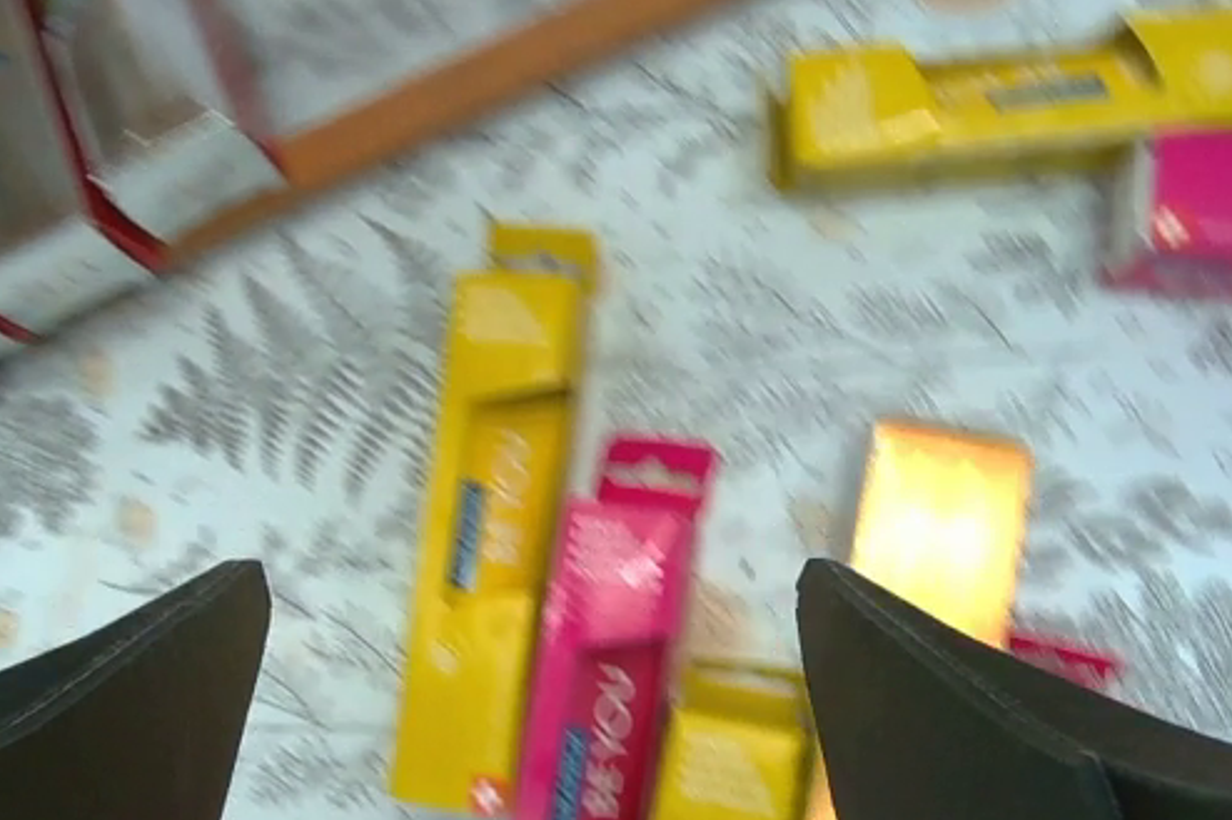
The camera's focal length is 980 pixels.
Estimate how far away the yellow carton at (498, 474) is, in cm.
29.6
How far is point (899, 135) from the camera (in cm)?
28.5
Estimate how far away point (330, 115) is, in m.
0.327
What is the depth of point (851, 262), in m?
0.316
